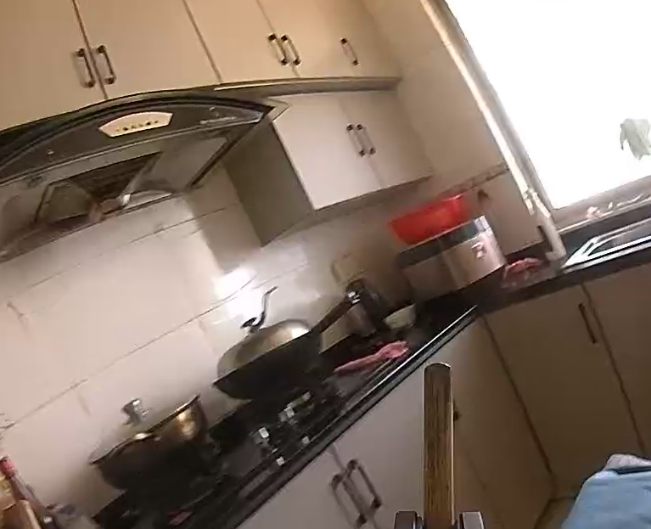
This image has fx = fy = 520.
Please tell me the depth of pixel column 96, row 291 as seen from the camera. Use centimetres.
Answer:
Estimated at 139.9 centimetres.
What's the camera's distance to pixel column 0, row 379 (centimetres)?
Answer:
Roughly 113.6 centimetres from the viewpoint.
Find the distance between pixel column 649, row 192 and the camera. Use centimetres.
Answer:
Its depth is about 167.4 centimetres.
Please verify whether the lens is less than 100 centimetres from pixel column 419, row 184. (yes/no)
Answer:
no
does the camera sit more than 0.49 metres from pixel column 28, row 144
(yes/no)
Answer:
yes
